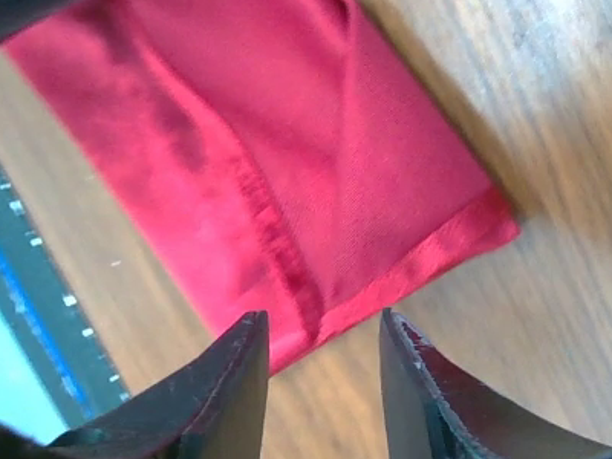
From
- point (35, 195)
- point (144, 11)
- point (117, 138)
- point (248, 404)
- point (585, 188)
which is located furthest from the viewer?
point (35, 195)

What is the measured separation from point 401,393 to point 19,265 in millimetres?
369

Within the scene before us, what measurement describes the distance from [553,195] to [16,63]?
9.70 inches

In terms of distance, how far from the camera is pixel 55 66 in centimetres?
27.4

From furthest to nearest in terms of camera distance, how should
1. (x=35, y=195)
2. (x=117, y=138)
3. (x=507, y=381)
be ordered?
(x=35, y=195) > (x=117, y=138) > (x=507, y=381)

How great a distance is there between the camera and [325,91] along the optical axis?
0.644ft

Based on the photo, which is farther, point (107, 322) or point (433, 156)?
point (107, 322)

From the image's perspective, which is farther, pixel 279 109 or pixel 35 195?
pixel 35 195

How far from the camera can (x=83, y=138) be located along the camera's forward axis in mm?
282

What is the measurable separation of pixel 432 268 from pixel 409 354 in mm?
82

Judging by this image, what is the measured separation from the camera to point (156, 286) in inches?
12.45

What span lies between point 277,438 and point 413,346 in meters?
0.210

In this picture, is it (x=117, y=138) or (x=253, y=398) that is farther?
(x=117, y=138)

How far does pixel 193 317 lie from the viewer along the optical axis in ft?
1.003

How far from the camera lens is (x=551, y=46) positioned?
0.498 feet

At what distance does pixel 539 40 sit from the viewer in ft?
0.503

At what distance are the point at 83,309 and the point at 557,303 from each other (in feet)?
0.975

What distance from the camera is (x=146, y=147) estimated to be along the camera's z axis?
0.262 m

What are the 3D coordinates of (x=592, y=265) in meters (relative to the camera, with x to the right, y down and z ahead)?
(0.081, 0.010, 0.167)

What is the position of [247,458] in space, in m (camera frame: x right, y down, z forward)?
(-0.011, 0.042, 0.109)

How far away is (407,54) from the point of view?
177 millimetres

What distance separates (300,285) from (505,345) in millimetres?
81

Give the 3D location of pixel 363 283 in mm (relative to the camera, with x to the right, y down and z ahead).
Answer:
(20, 19, 203)
